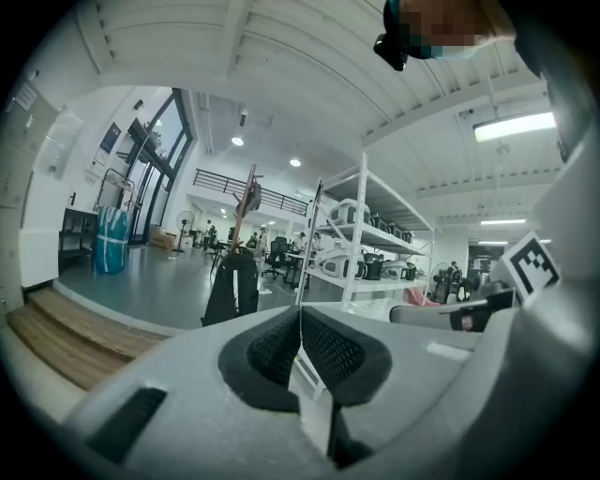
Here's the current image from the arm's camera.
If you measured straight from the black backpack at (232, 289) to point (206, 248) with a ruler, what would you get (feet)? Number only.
18.7
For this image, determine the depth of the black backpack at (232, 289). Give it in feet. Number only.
2.4
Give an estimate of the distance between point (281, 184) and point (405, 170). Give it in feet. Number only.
19.2
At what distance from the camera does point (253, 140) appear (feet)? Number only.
16.6
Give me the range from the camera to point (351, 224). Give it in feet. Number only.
3.3
